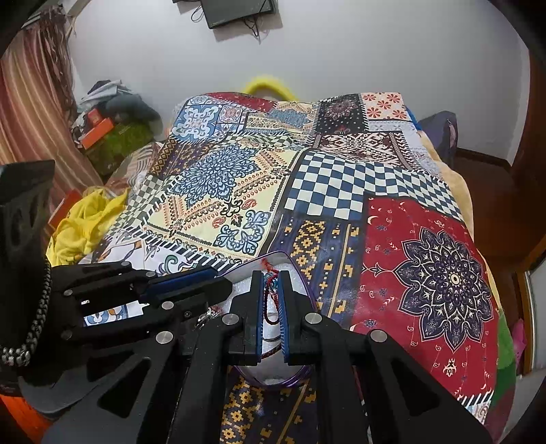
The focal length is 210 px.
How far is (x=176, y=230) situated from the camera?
0.240 metres

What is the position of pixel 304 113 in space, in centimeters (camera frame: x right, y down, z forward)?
(11.4, -33.8, 56.8)

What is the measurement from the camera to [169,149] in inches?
18.74

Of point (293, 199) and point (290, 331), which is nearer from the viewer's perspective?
point (290, 331)

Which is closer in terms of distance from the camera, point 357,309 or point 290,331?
point 290,331

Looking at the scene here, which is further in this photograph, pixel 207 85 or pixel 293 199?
pixel 207 85

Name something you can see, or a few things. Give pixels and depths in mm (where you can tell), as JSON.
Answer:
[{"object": "tin", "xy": [297, 278], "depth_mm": 143}, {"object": "red cord", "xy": [273, 297]}]

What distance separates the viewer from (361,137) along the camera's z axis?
1.424ft

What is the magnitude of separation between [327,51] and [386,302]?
127.3 centimetres

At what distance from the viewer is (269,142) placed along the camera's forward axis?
1.393 ft

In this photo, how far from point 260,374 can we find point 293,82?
53.14 inches

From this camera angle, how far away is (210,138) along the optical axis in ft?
1.589

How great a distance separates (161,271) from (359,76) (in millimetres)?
1320

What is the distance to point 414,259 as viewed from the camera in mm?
148

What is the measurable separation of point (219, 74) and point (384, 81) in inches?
40.05

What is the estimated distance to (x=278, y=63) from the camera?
37.97 inches

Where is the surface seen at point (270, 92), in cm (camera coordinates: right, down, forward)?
(2.5, -81.7, 110.4)

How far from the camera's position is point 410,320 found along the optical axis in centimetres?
11.8
